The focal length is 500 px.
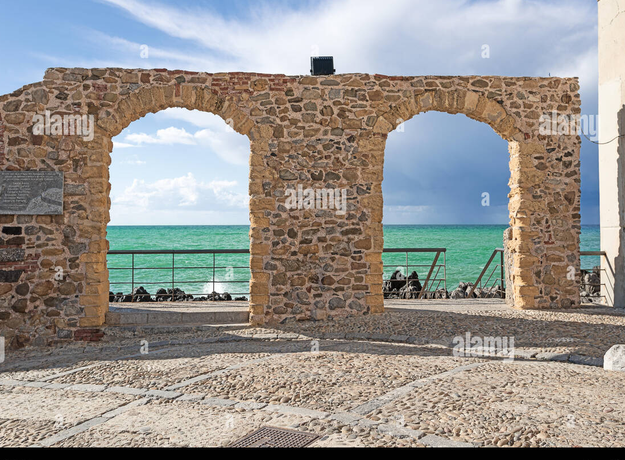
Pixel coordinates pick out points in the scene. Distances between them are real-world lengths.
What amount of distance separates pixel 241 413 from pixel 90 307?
4.59m

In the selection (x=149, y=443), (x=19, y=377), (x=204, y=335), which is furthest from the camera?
(x=204, y=335)

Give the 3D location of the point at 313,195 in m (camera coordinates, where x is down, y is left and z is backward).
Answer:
(-0.53, -0.02, -7.68)

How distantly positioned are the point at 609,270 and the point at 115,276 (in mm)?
22171

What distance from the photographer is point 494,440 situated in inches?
119

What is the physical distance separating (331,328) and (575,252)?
4.43 m

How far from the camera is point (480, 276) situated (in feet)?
33.9

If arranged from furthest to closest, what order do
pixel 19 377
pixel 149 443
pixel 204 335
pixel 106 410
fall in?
pixel 204 335, pixel 19 377, pixel 106 410, pixel 149 443

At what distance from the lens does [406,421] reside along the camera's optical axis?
3354mm

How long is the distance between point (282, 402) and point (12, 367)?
382 cm

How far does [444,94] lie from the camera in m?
7.88

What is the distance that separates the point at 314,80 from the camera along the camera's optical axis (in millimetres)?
7751

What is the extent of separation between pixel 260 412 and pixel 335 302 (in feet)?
13.6

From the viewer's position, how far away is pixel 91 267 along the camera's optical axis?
7.34 metres

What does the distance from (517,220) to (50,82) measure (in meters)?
7.64

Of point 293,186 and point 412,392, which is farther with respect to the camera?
point 293,186

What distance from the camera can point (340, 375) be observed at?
4.54 meters

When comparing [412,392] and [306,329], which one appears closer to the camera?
[412,392]

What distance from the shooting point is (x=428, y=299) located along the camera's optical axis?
1048cm

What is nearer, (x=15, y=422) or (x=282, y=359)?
(x=15, y=422)

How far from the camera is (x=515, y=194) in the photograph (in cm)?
840

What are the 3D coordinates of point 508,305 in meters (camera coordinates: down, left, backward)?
(1.33, -3.48, -8.83)
